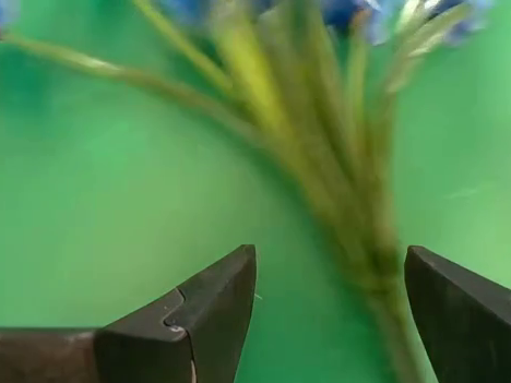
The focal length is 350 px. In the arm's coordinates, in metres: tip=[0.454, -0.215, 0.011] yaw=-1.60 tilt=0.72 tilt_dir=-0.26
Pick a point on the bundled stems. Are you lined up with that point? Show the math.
Bundled stems: pixel (356, 236)
Spot straight below the gripper: (311, 267)
Error right in the image ≈ 0.014 m
Error up in the image ≈ 0.009 m
Image right, in the arm's axes = (cos(yaw), sin(yaw)) = (cos(-1.60), sin(-1.60)) = (-0.029, -1.000)
Image up, in the arm's axes = (-sin(yaw), cos(yaw)) = (1.000, -0.029)
Move = error right × image right + error up × image up = 0.014 × (-0.029, -1.000) + 0.009 × (1.000, -0.029) = (0.009, -0.014) m
New position = tip + move = (0.454, -0.215) + (0.009, -0.014) = (0.463, -0.229) m
Distance to move = √(0.009² + (-0.014)²) = 0.017 m
Lined up (within 0.02 m)? 0.017 < 0.02, so yes
